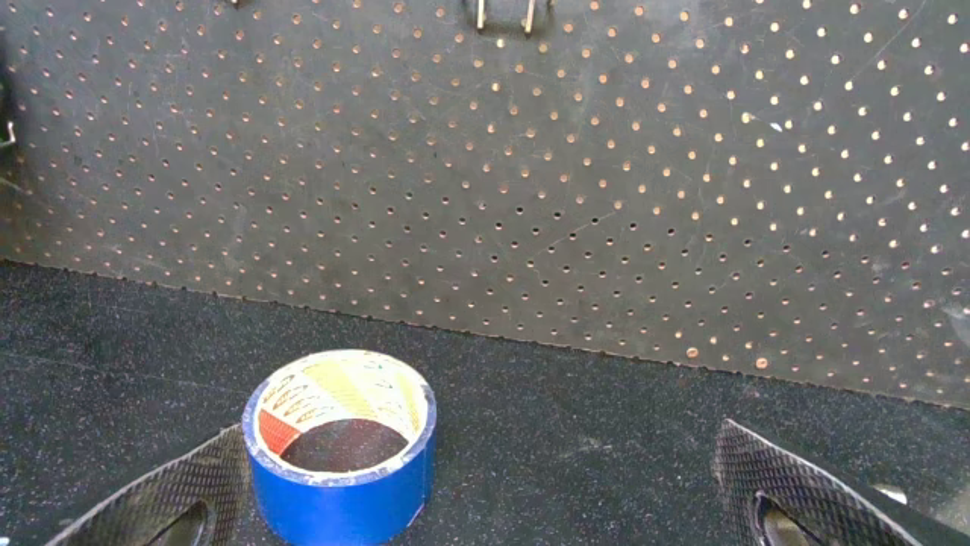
Prompt: How much should the hand move up or down, in its own frame, to line up with the tape roll? Reply in plain English.
Response: Offset is 11.6 cm down.

Prompt: By how much, and which way, is the tape roll off to the side of the gripper? Reply in plain English.
Response: Approximately 5.7 cm to the left.

Prompt: I'd like the distance from the camera to the tape roll. Reply in plain English.
Response: Roughly 21.5 cm.

